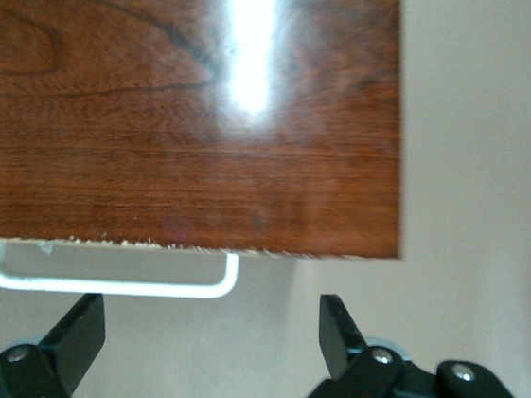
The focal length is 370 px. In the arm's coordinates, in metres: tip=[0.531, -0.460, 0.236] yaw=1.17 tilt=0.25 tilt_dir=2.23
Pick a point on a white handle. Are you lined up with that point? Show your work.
White handle: at (1, 279)
Spot straight below the gripper: (204, 282)
Offset right in the picture ≈ -0.129 m
Offset up in the picture ≈ 0.008 m
Picture right, in the arm's axes = (cos(yaw), sin(yaw)) = (cos(1.17), sin(1.17)) = (0.390, 0.921)
Picture up, in the arm's axes = (-sin(yaw), cos(yaw)) = (-0.921, 0.390)
Move = offset right × picture right + offset up × picture up = -0.129 × (0.390, 0.921) + 0.008 × (-0.921, 0.390) = (-0.058, -0.116) m
New position = tip + move = (0.531, -0.460) + (-0.058, -0.116) = (0.473, -0.576) m
Distance to move = √((-0.058)² + (-0.116)²) = 0.130 m
Lined up (within 0.02 m)? 0.130 ≥ 0.02, so no
